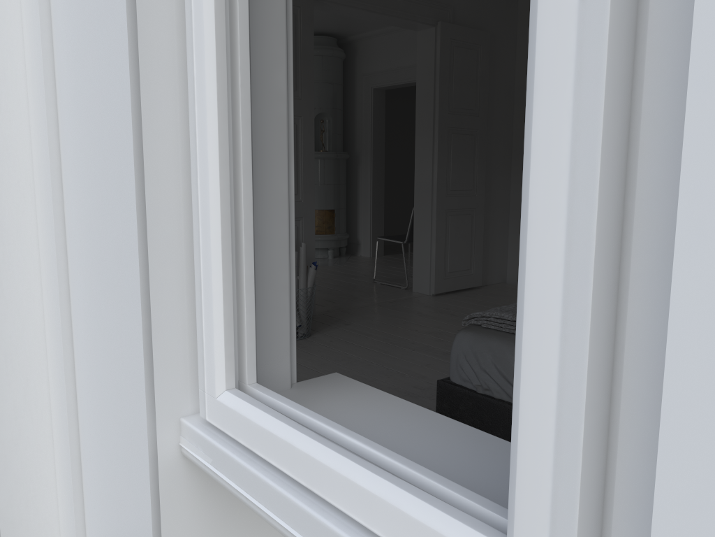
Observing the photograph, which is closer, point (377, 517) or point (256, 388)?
point (377, 517)

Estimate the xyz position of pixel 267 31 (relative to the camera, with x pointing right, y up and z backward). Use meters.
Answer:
(-0.11, 0.28, -0.73)

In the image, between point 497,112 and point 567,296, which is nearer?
point 567,296

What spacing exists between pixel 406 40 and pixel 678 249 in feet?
24.3

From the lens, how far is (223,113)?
62cm

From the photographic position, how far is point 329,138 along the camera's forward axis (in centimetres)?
777

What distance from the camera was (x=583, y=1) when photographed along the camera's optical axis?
308 millimetres

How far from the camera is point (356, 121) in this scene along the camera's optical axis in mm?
8011

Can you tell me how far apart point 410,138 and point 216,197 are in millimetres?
9000

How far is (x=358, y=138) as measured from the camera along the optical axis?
26.3 feet

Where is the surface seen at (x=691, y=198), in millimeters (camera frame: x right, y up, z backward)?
(143, 29, -265)

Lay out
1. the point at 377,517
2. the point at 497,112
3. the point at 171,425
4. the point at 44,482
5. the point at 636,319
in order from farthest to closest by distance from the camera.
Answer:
the point at 497,112
the point at 44,482
the point at 171,425
the point at 377,517
the point at 636,319

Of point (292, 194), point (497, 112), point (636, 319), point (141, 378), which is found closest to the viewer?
point (636, 319)

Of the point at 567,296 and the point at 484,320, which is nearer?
the point at 567,296

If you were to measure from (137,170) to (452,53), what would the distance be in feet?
16.7

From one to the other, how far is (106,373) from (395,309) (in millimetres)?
3746

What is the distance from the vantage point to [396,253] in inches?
334

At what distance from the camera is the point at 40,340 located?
5.51 feet

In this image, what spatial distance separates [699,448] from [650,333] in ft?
0.22

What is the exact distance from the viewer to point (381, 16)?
4.90 meters

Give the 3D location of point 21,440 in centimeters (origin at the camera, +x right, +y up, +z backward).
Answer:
(-91, -47, -168)

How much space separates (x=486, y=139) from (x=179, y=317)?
537 cm

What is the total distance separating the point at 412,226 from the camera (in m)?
5.86
